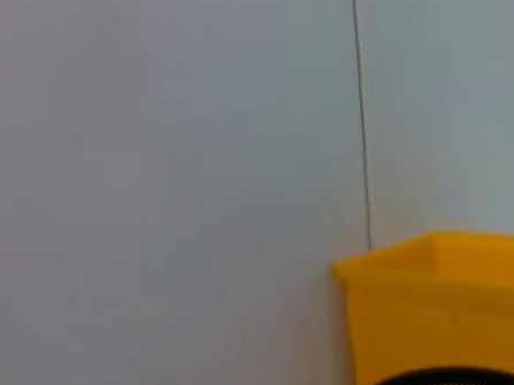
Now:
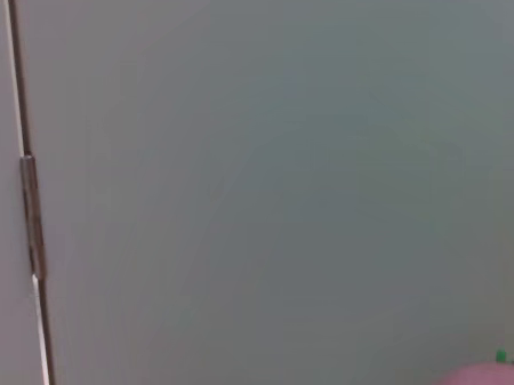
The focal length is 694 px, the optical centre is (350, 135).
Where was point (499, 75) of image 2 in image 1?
[163, 136]
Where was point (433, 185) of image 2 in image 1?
[94, 242]
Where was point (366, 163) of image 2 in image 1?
[13, 224]
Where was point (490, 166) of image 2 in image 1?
[158, 220]
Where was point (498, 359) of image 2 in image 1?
out of view
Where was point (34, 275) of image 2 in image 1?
out of view
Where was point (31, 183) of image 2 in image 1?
out of view
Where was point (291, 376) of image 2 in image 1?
out of view
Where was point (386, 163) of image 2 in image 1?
[38, 223]
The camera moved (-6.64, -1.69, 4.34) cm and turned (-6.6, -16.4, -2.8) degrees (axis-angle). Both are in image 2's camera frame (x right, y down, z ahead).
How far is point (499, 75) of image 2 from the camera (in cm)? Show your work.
Match in image 1: (163, 136)
Lens distortion: small
Without the rotation = (163, 136) rotated by (6.6, 16.4, 2.8) degrees = (368, 52)
Shift in x = 368 − 499 = -131 px
Pixels from centre = 368 − 350 = 18 px
Depth = (focal length × move right − pixels from centre × move ahead) / shift = (694 × (-6.64) − 18 × 4.34) / (-131) = (-4608.16 − 78.12) / (-131) = -4686.28 / (-131) = 35.8 cm
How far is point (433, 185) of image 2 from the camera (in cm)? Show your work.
Match in image 1: (94, 242)
Lens distortion: small
Without the rotation = (94, 242) rotated by (6.6, 16.4, 2.8) degrees = (302, 150)
Shift in x = 302 − 433 = -131 px
Pixels from centre = 302 − 350 = -48 px
Depth = (focal length × move right − pixels from centre × move ahead) / shift = (694 × (-6.64) − (-48) × 4.34) / (-131) = (-4608.16 − (-208.32)) / (-131) = -4399.84 / (-131) = 33.6 cm
